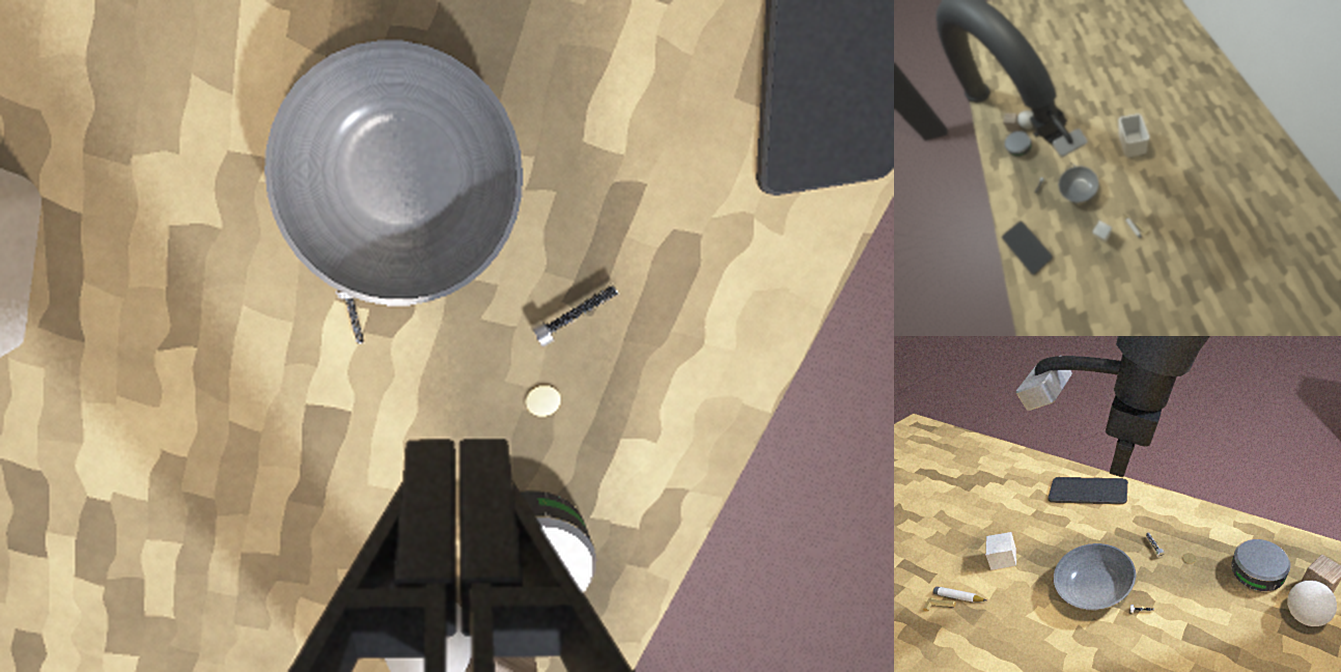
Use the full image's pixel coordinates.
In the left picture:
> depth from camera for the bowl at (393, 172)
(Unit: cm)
approx. 29.9 centimeters
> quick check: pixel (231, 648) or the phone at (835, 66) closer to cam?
the phone at (835, 66)
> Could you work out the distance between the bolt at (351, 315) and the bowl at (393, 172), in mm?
approx. 83 millimeters
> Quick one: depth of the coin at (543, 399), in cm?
approx. 35.7 centimeters
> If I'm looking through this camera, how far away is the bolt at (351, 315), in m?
approx. 0.325 meters
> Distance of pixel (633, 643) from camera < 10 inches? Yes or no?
no
